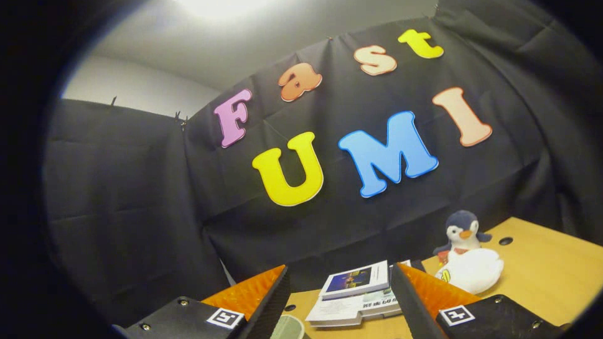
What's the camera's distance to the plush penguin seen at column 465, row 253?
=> 0.353 m
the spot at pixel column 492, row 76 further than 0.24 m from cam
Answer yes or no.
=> yes
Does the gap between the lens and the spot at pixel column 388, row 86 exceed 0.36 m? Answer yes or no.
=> yes
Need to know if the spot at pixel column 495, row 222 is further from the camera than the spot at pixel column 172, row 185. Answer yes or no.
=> no
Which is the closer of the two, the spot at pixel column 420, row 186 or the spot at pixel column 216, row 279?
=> the spot at pixel column 420, row 186
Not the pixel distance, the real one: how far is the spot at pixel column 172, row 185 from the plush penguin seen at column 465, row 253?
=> 1.332 m
